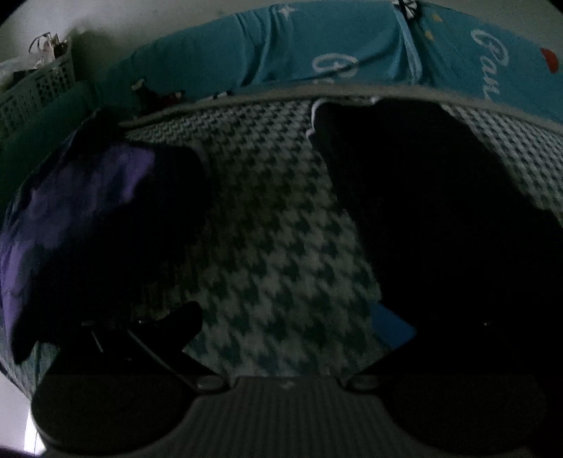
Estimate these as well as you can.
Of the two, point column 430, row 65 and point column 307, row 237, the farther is point column 430, row 65.
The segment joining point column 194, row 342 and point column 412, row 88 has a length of 18 inches.
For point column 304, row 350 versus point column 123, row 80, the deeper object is point column 123, row 80.
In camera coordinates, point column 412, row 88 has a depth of 13 inches.
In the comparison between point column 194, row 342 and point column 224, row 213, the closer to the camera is point column 194, row 342.
